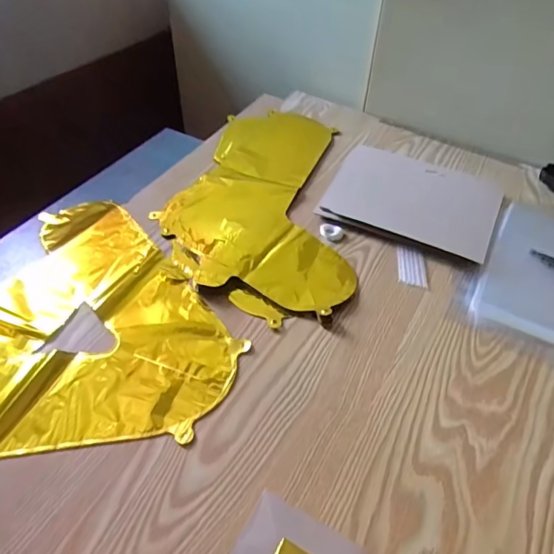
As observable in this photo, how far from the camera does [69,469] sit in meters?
0.389

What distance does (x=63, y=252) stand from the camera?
1.860ft

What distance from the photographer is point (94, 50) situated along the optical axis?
4.152 feet

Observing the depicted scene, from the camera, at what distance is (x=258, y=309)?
515 mm

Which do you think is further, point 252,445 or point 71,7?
point 71,7

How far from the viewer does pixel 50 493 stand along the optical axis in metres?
0.375

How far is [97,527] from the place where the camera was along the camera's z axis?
36.0 cm

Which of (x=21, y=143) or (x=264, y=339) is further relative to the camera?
(x=21, y=143)

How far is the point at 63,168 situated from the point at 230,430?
2.843 feet

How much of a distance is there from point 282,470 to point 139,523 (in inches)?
4.71

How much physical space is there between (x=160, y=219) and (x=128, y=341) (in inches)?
8.01

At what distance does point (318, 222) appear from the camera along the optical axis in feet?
2.032

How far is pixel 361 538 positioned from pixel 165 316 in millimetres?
282

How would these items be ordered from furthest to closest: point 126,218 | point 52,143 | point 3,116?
point 52,143 → point 3,116 → point 126,218

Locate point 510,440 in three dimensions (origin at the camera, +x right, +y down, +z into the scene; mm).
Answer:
(212, 148, 422)

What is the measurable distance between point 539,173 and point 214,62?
2.478 feet

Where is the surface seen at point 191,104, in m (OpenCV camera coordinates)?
(-0.209, -0.422, 1.139)

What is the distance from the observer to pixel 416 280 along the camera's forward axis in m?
0.554

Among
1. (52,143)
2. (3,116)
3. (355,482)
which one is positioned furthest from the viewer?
(52,143)

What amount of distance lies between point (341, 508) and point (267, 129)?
1.938 ft

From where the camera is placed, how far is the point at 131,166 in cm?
76.1

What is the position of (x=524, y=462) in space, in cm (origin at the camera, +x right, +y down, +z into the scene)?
(21.6, 16.2, 40.7)
